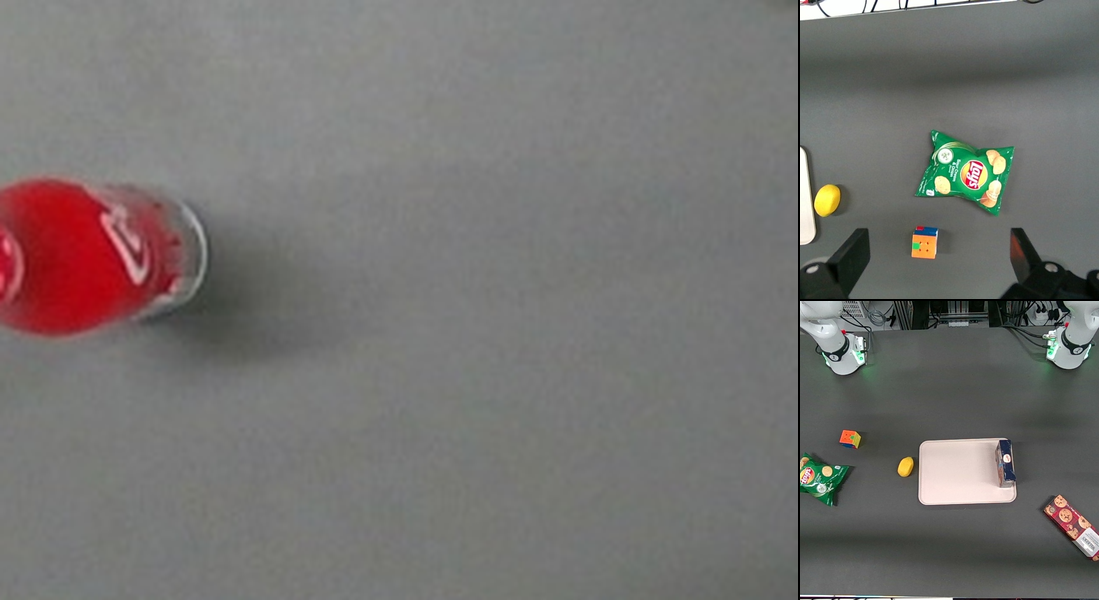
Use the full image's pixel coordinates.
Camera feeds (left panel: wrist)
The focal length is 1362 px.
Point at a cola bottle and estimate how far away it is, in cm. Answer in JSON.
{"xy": [47, 257], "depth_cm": 37.1}
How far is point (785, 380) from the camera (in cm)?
56.0
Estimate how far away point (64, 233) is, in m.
0.381
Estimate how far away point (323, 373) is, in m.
0.560
